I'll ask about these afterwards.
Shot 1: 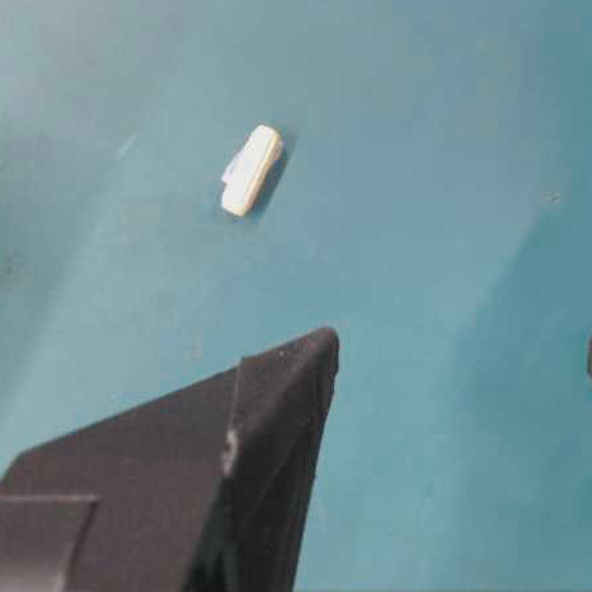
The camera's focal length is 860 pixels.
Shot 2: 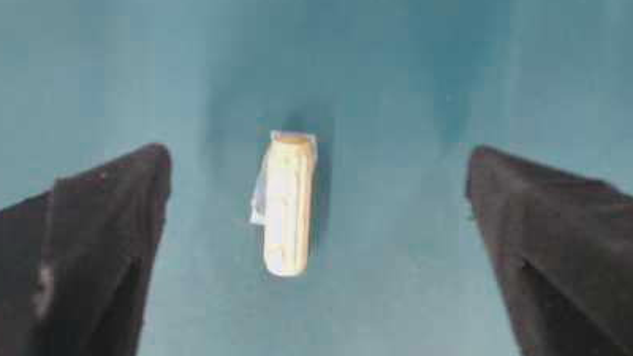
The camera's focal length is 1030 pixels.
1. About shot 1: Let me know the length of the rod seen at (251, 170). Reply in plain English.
In the real world, the longest dimension of the rod seen at (251, 170) is about 24 millimetres.
